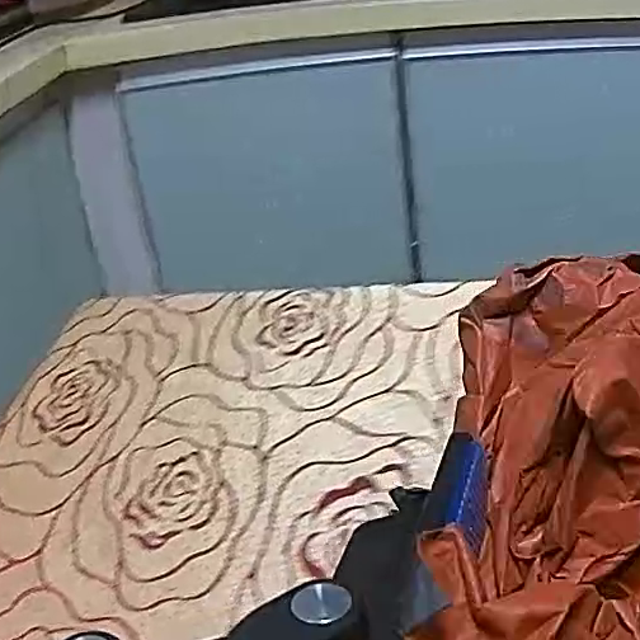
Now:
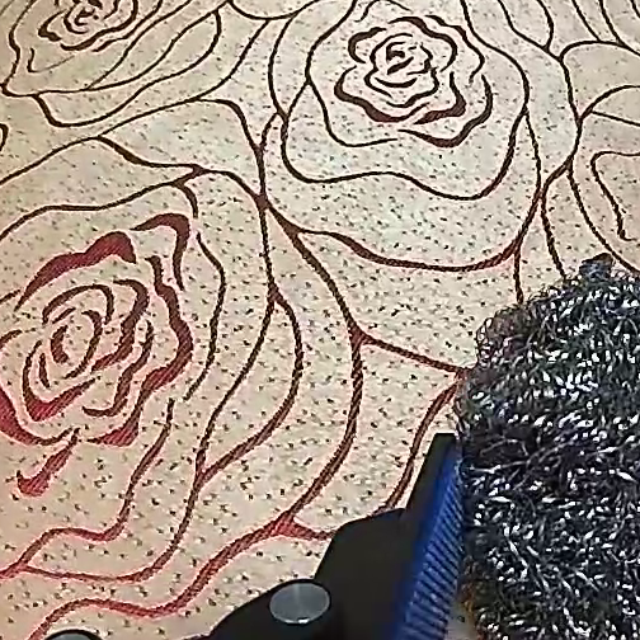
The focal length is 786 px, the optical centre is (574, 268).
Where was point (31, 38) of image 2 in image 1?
[252, 345]
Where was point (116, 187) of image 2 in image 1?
[356, 451]
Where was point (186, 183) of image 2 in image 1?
[399, 446]
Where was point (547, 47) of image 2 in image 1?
hidden
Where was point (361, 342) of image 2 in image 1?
hidden
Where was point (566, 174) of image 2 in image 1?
hidden
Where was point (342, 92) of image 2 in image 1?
hidden
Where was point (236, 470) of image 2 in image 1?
hidden
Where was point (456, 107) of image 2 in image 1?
hidden
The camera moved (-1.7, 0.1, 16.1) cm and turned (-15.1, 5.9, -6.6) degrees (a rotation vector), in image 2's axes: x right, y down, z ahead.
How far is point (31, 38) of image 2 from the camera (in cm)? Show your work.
Match in image 1: (252, 345)
Lens distortion: too large to triangulate
Depth ≈ 24.5 cm
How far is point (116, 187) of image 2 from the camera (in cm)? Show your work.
Match in image 1: (356, 451)
Lens distortion: too large to triangulate
Depth ≈ 19.5 cm
